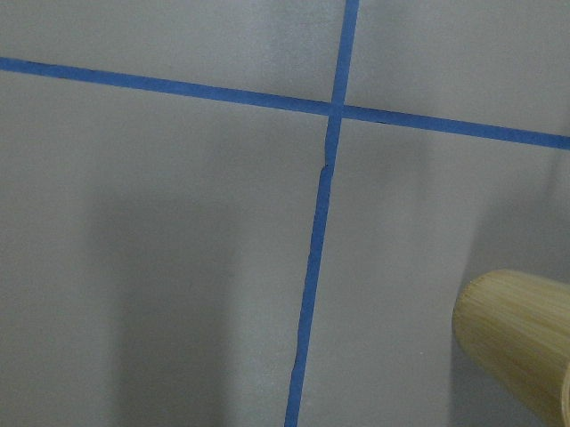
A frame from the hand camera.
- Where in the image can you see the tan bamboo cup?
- x=517, y=338
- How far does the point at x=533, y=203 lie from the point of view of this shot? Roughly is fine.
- 0.32 m.
